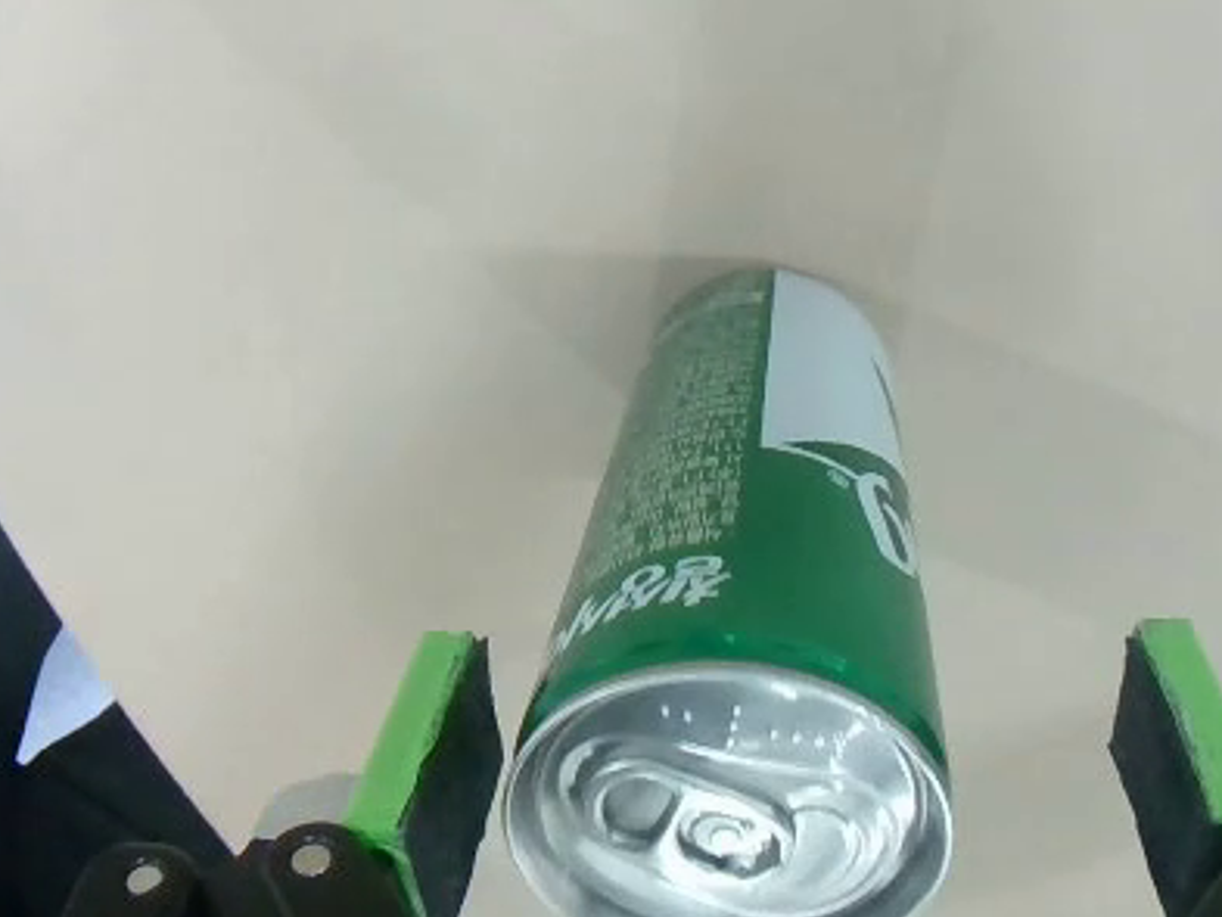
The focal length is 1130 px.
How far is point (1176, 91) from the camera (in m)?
0.21
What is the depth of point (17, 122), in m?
0.22
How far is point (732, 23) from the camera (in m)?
0.21
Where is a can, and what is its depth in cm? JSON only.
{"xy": [729, 769], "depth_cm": 11.6}
